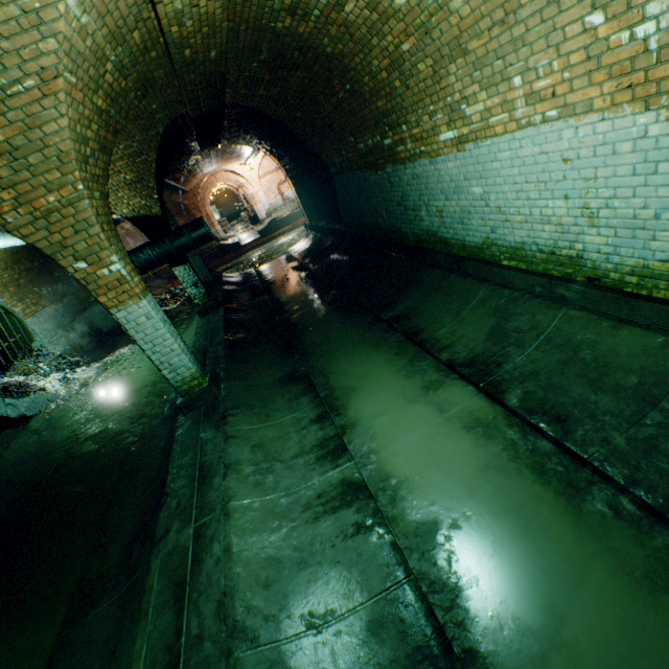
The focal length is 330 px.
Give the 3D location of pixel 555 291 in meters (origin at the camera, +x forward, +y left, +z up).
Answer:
(3.95, -2.61, 0.51)

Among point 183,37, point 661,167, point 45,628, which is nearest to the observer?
point 661,167

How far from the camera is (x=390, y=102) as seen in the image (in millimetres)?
5012

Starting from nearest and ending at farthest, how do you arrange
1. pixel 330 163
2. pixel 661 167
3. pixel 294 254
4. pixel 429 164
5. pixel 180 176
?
pixel 661 167, pixel 429 164, pixel 330 163, pixel 294 254, pixel 180 176

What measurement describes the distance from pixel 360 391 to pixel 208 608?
289 centimetres

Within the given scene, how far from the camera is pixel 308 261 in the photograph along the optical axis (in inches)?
458

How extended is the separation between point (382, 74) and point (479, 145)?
1.87 meters

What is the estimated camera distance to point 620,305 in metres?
3.30

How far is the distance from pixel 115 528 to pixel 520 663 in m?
4.45

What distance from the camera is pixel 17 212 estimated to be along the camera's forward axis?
3.58m

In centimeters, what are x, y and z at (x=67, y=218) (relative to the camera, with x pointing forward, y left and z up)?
(381, 305, 132)

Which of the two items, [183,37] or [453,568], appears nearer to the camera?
[453,568]

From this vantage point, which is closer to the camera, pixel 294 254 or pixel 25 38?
pixel 25 38

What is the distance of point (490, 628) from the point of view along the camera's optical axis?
7.19 ft

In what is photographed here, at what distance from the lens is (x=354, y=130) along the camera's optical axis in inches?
256

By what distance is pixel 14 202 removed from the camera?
351 cm

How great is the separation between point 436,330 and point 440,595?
10.9 ft

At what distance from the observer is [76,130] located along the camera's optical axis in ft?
11.3

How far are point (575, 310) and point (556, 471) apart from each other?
1833mm

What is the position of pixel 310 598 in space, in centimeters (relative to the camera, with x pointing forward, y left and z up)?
(255, 18, -201)

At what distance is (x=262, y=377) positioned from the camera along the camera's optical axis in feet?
19.0

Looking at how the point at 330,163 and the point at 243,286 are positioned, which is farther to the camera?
the point at 243,286

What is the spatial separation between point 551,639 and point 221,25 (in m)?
6.72
